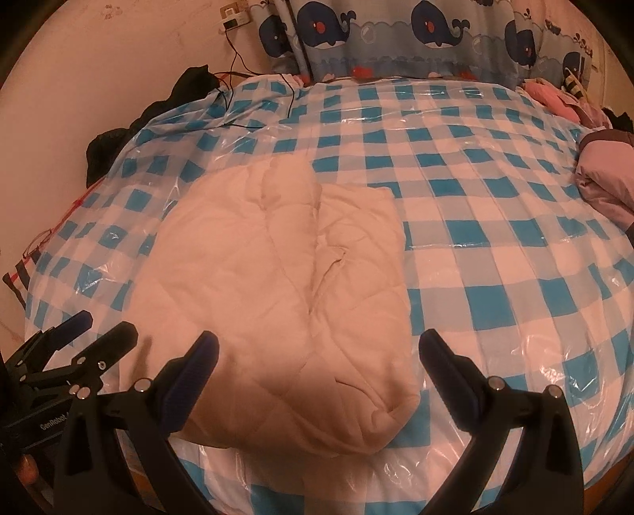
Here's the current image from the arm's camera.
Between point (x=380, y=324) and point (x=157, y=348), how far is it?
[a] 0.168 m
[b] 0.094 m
[a] 0.168 m
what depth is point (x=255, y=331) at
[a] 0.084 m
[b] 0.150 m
[b] 0.150 m
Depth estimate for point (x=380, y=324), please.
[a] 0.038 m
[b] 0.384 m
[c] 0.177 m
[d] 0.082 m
[c] 0.177 m
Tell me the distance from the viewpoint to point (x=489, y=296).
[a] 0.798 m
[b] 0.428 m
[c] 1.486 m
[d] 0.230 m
[d] 0.230 m
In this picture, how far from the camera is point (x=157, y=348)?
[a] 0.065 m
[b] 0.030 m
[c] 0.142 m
[c] 0.142 m
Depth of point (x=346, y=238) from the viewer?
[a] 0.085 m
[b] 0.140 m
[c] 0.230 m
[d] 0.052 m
[c] 0.230 m
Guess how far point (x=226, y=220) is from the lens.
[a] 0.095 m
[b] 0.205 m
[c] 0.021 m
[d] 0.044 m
[b] 0.205 m
